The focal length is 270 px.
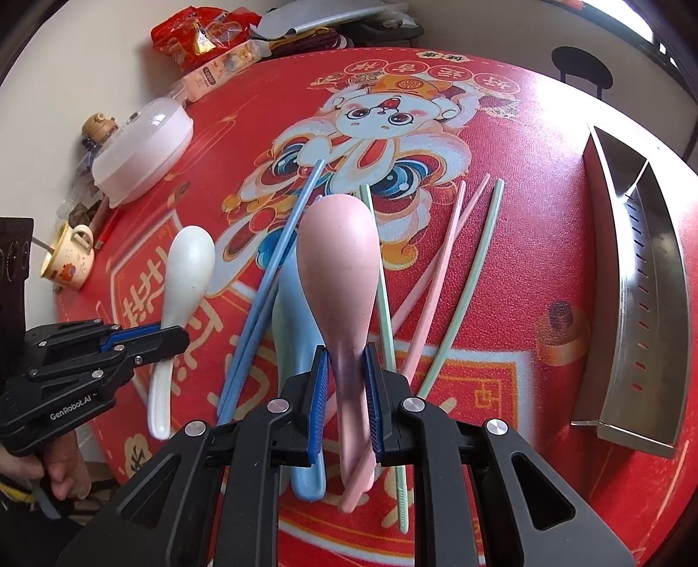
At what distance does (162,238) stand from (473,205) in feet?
1.030

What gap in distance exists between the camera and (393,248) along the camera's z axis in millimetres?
177

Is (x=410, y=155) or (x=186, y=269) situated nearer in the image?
(x=186, y=269)

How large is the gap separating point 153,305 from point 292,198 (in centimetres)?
17.0

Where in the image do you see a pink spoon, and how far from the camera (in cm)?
[337,266], 10.5 cm

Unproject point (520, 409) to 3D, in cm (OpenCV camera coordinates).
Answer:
(9.8, 6.6, 11.6)

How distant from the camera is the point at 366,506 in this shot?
11.3 cm

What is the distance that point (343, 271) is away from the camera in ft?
0.345

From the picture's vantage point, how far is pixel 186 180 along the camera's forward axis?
29.8 centimetres

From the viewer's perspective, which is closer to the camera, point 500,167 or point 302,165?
point 500,167

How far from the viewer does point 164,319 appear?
0.147m

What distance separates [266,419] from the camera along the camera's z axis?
0.236 feet

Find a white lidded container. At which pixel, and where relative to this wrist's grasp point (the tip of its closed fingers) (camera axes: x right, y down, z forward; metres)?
(144, 153), offset (-0.290, -0.236, 0.144)

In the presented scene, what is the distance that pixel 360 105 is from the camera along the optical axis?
27.4 cm

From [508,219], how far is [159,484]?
23.2cm

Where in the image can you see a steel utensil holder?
(645,279)

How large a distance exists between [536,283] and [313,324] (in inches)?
5.64

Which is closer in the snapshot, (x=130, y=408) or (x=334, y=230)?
(x=334, y=230)

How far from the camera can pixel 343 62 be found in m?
0.375

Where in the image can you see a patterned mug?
(70, 257)

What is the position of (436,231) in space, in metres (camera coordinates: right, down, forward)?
(0.064, -0.041, 0.175)
